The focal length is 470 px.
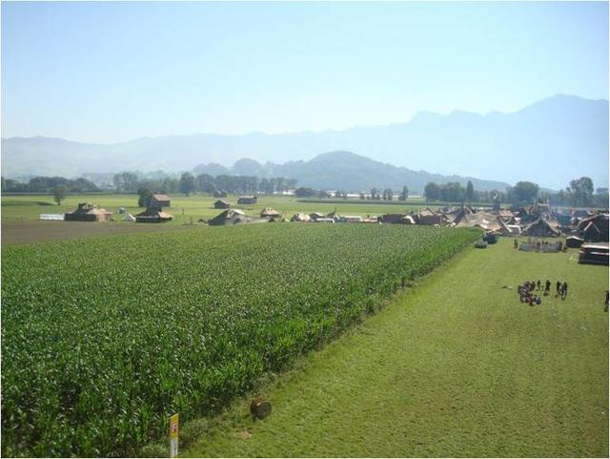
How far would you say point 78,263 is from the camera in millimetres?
41219

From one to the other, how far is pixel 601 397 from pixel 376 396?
32.2 ft

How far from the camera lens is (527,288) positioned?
38531 mm

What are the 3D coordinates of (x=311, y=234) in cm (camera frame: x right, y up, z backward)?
(99, -76, -7462)

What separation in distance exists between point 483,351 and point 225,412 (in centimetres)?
1491

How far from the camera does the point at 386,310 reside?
1309 inches

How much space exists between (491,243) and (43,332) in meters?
70.3

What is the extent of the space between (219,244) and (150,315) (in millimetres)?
34181

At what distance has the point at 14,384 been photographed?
1611 cm

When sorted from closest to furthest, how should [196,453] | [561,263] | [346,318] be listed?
[196,453] → [346,318] → [561,263]

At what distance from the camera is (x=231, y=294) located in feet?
103

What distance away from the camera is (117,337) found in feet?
69.4

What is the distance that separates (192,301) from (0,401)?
14.5m

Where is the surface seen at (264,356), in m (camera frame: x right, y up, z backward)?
(-1.86, -5.83, -21.42)

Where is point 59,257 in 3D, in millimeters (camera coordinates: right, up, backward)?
(-23676, -2666, -44938)

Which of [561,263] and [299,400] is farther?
[561,263]

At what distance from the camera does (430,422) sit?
17797 millimetres

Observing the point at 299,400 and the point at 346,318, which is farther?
the point at 346,318

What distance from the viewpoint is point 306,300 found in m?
30.1

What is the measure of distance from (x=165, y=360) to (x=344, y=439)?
7.79 meters

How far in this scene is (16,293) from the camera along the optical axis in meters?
28.8

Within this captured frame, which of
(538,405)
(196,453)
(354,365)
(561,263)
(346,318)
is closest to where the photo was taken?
(196,453)
